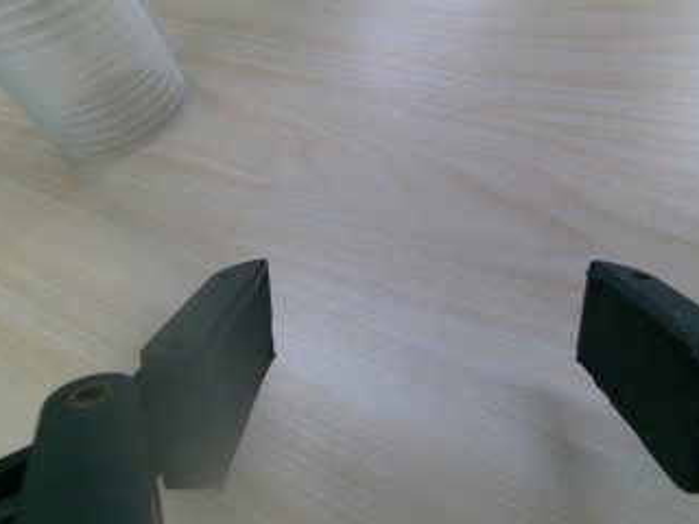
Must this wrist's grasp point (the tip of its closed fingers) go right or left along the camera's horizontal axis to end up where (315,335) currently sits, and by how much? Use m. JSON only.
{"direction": "left", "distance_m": 0.027}

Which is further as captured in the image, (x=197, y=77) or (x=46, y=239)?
(x=197, y=77)

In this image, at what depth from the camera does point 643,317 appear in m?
0.075

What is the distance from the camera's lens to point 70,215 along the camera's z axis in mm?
204

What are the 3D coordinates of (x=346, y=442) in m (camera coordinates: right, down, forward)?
(-0.001, 0.048, 0.128)

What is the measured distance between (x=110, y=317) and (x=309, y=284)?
0.231ft

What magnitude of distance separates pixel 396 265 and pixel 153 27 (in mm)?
157

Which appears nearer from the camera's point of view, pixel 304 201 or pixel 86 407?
pixel 86 407

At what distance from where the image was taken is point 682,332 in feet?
0.219

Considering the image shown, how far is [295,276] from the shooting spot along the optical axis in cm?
16.2

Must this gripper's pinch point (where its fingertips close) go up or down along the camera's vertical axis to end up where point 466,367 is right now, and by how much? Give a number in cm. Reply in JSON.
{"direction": "down", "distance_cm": 2.3}

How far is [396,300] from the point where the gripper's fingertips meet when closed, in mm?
37

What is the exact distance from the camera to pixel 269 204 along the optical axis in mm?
183

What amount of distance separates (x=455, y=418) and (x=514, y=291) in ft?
0.139

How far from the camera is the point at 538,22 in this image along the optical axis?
211 millimetres

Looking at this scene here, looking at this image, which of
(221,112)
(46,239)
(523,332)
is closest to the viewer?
(523,332)

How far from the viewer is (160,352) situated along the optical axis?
67mm

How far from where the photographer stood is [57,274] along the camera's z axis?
0.186 metres

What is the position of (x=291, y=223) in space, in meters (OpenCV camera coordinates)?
(-0.021, -0.014, 0.175)

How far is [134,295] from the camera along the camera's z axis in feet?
0.565

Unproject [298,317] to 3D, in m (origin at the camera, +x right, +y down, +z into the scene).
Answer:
(-0.016, 0.018, 0.152)

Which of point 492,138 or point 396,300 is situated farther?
point 492,138

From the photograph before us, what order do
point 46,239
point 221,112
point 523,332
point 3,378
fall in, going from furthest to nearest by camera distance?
point 221,112
point 46,239
point 3,378
point 523,332

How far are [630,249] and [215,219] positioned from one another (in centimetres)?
14.5

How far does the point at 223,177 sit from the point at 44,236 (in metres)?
0.076

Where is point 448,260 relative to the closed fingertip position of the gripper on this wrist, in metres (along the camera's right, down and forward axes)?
(0.015, -0.007, 0.040)

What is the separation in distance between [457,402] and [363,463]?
0.029 meters
